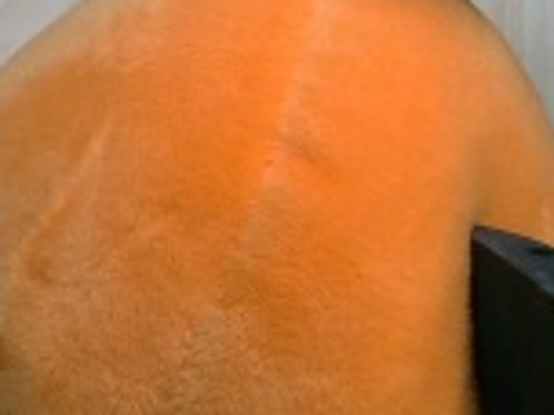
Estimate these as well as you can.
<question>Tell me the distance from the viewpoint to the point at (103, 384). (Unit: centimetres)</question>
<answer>7.1 cm</answer>
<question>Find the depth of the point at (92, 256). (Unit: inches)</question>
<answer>3.0 in</answer>
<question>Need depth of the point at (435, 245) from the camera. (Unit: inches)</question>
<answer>3.4 in</answer>
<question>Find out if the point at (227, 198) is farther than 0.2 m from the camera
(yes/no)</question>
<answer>no</answer>
